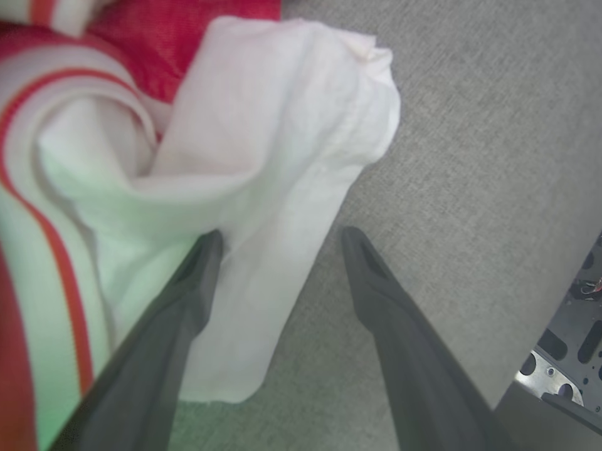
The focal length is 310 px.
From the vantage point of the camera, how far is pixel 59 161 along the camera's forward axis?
0.219 feet

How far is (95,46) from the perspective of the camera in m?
0.074

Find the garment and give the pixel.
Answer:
(274, 126)

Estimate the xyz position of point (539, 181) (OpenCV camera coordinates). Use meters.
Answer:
(0.090, -0.017, 0.115)

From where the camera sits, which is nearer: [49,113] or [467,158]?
[49,113]

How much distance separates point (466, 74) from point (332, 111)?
0.188ft

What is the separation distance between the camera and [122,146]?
0.245 feet

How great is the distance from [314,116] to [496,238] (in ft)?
0.274

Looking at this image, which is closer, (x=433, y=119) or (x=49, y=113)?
(x=49, y=113)

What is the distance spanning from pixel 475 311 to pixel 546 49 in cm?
10.1

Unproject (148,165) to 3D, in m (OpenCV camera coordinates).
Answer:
(-0.042, -0.016, 0.082)

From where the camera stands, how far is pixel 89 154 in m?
0.068

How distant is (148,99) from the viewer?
0.268 ft

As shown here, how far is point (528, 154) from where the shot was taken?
0.369 ft

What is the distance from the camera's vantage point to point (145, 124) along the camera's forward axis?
0.260 feet

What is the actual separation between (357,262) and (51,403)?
9.7 centimetres

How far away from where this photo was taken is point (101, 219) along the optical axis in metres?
0.077
